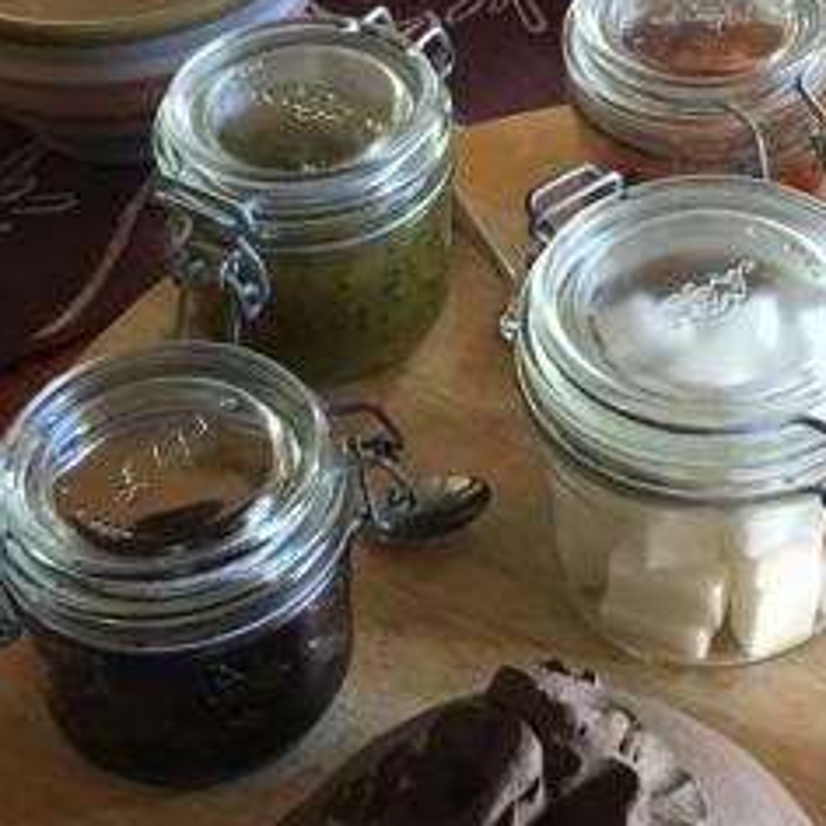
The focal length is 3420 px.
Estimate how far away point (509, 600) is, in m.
0.969
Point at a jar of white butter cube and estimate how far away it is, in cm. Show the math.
Pixel: (712, 407)
Endpoints: (680, 180), (747, 663)
Span in pixels = √((747 − 680)² + (663 − 180)²) = 488 px
Physical span ≈ 13.3 cm
Distance from the camera = focal length × physical span / span in pixels = 3420 × 13.3 / 488 = 93.2 cm
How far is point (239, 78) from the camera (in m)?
1.034
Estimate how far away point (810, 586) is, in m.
0.945
